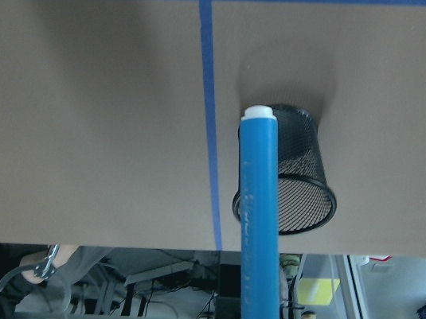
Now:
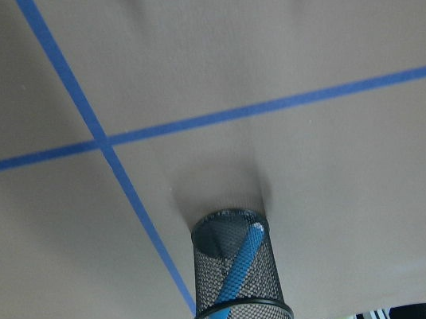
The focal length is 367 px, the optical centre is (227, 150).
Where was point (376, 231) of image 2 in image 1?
[420, 167]
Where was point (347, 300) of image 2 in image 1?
[359, 238]
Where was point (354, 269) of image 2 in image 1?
[381, 205]
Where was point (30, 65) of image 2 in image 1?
out of view
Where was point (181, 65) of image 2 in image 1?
out of view
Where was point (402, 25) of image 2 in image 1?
out of view
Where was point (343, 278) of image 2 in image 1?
[366, 213]
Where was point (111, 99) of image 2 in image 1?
out of view
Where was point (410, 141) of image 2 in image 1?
out of view
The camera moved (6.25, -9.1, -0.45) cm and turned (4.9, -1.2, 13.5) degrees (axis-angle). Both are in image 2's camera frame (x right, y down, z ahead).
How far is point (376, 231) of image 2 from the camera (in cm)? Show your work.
Same point in image 1: (420, 167)
Lens distortion: small
Without the rotation = (420, 167) rotated by (-4.9, 1.2, -13.5) degrees = (433, 151)
Disparity in y = 151 - 231 = -80 px
Pixels from centre = 151 - 150 = 1 px
Depth = (focal length × move down - pixels from centre × move ahead) / disparity = (367 × (-9.1) - 1 × (-0.45)) / (-80) = (-3339.7 - (-0.45)) / (-80) = -3339.25 / (-80) = 41.7 cm
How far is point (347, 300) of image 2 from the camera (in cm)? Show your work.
Same point in image 1: (359, 238)
Lens distortion: small
Without the rotation = (359, 238) rotated by (-4.9, 1.2, -13.5) degrees = (392, 237)
Disparity in y = 237 - 300 = -63 px
Pixels from centre = 237 - 150 = 87 px
Depth = (focal length × move down - pixels from centre × move ahead) / disparity = (367 × (-9.1) - 87 × (-0.45)) / (-63) = (-3339.7 - (-39.15)) / (-63) = -3300.55 / (-63) = 52.4 cm
